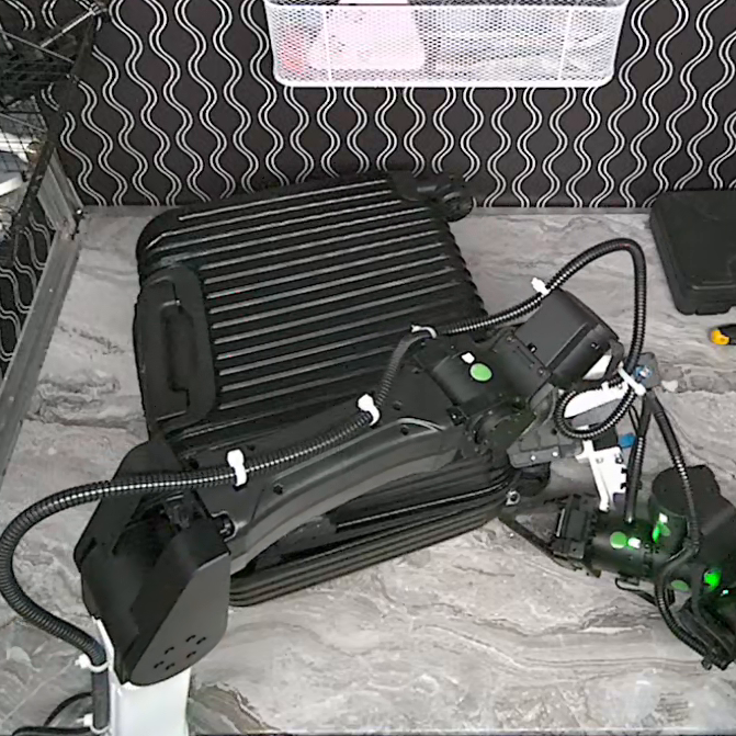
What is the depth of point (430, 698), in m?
0.811
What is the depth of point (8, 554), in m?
0.447
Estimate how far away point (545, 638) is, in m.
0.848
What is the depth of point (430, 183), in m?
0.998
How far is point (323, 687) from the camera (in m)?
0.817
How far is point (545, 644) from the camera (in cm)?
84.5
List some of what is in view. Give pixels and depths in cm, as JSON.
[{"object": "pink triangle card", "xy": [374, 27], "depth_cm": 87.5}, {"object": "yellow black screwdriver", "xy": [727, 335], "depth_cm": 106.3}]
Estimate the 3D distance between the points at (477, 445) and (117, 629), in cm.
26.0
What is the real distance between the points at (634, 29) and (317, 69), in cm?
41.8
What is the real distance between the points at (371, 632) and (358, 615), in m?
0.023
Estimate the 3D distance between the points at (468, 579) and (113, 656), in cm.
47.4
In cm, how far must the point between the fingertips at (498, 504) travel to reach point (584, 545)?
10.8
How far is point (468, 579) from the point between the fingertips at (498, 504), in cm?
11.1
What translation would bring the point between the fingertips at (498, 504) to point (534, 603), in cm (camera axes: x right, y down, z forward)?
4.2, 11.5, 3.7
